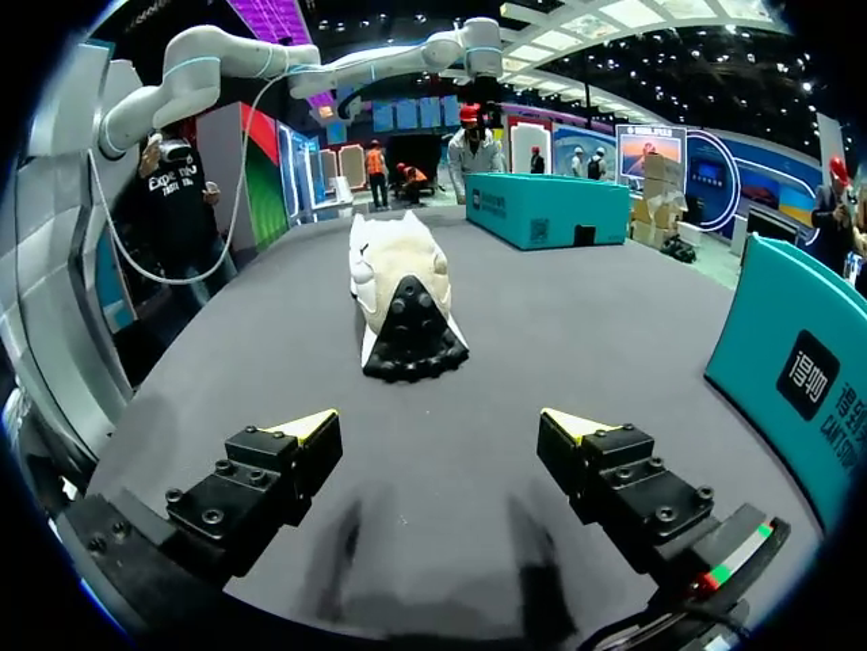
1. The shoe located at (x=413, y=342) — how wide is it in reality? [m] Tell me briefly.
About 0.077 meters.
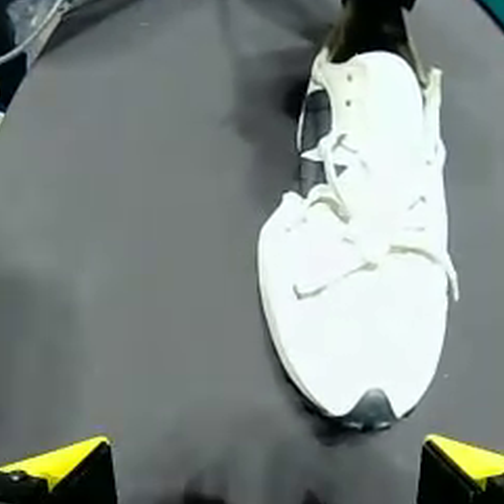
2. The white sneaker located at (x=356, y=277) — how wide is it in reality? [m] Tell me briefly.
About 0.109 meters.
